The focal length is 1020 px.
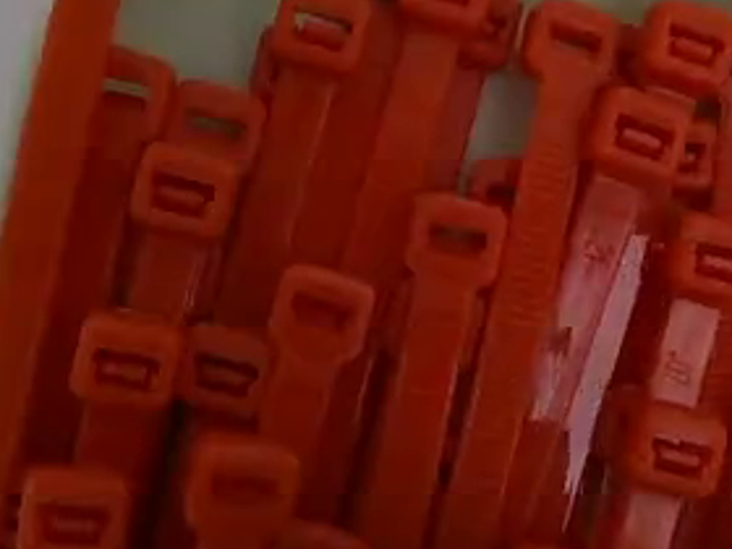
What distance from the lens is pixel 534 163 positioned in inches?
4.13

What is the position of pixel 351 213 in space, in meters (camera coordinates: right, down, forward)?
(-0.001, -0.006, 0.105)

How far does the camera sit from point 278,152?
0.344 ft

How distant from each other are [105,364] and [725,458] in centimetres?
6.3

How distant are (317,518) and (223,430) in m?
0.013

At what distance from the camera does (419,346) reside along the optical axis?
0.337ft

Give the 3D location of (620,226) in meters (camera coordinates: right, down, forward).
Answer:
(0.027, -0.005, 0.105)

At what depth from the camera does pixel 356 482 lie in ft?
0.340

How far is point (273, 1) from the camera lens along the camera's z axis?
10.8 centimetres

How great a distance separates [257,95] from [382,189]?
0.64 inches

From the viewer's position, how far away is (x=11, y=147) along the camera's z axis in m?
0.102

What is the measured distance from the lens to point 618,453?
0.103m

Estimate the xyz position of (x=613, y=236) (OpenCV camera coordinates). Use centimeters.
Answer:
(2.6, -0.4, 10.5)

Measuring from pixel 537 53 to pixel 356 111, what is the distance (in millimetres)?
20

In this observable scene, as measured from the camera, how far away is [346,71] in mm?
105

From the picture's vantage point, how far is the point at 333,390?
103 millimetres

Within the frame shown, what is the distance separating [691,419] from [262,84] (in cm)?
5.6

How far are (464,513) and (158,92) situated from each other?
52 millimetres
